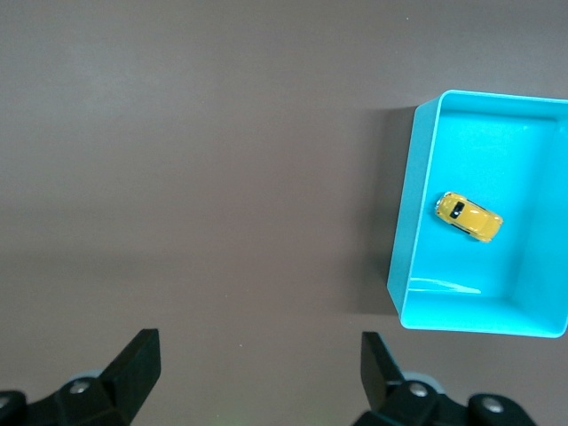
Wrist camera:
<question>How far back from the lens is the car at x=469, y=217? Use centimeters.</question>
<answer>51.3 cm</answer>
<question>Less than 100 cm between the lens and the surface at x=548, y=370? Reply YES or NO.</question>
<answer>YES</answer>
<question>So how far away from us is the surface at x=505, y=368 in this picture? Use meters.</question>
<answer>0.615 m</answer>
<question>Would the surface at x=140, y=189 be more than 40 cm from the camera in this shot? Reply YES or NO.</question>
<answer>YES</answer>
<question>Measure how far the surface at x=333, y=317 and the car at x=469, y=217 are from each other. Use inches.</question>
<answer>10.6 in</answer>
